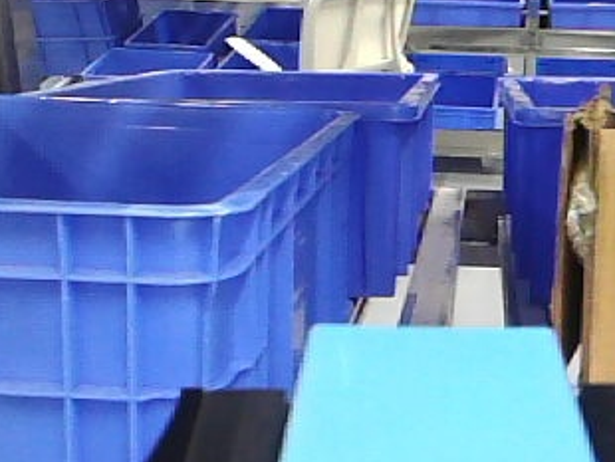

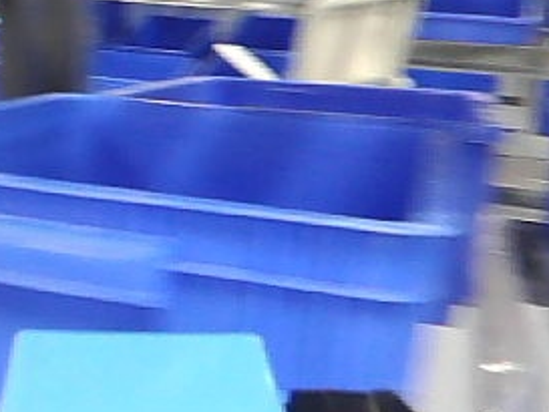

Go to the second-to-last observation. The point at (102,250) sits 404 mm from the camera.
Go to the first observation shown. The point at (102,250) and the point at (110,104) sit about 426 mm from each other.
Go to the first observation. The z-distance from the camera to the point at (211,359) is 421 mm.
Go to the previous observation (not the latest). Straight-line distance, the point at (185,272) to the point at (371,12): 2185 mm.
